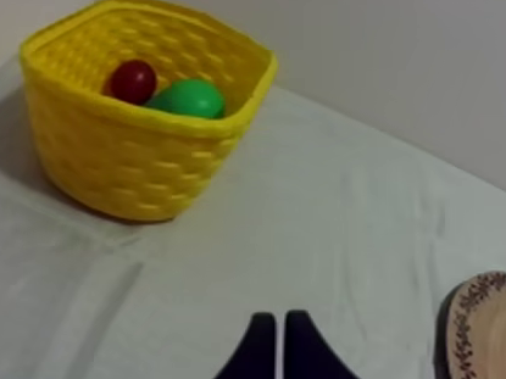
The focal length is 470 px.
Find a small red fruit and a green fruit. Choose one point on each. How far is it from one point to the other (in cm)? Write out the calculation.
Small red fruit: at (132, 79), depth ≈ 43.9 cm
Green fruit: at (187, 98), depth ≈ 40.9 cm
Offset in the image plane ≈ 6.7 cm
Depth offset = 43.9 - 40.9 = 3.0 cm
Straight-line distance = √(offset in the image plane² + depth offset²) = √(6.7² + 3.0²) = 7.3 cm
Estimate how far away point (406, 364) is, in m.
0.34
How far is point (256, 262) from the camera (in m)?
0.38
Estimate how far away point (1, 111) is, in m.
0.41
